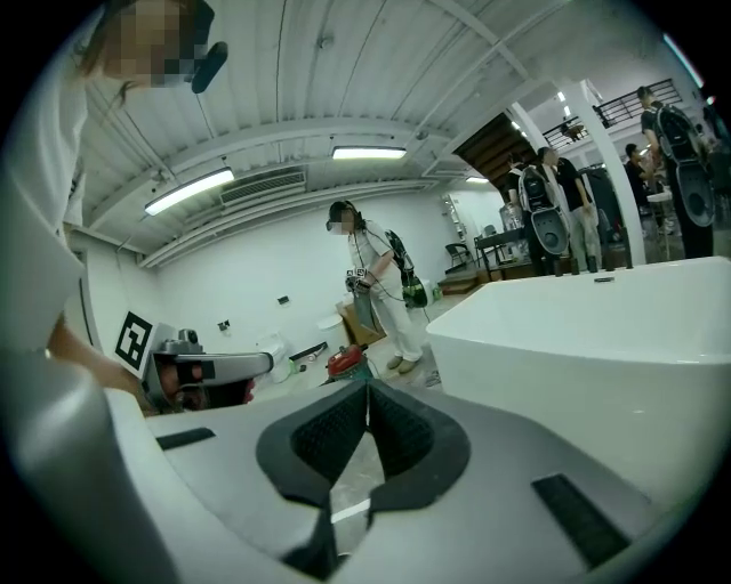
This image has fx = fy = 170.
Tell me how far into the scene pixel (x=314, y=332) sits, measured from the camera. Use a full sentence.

Seen from the camera, pixel (x=314, y=332) lies at a depth of 276.3 cm.

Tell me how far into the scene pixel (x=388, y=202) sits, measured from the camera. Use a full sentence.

Seen from the camera, pixel (x=388, y=202) lies at a depth of 340.1 cm.

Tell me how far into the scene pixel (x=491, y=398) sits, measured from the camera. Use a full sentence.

Seen from the camera, pixel (x=491, y=398) lies at a depth of 50.8 cm.

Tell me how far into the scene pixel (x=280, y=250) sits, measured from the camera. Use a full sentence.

Seen from the camera, pixel (x=280, y=250) lies at a depth of 264.2 cm.

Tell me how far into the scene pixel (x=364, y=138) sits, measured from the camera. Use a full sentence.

Seen from the camera, pixel (x=364, y=138) lies at a depth of 197.2 cm.

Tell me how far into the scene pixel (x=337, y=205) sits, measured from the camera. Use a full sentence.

Seen from the camera, pixel (x=337, y=205) lies at a depth of 122.6 cm.

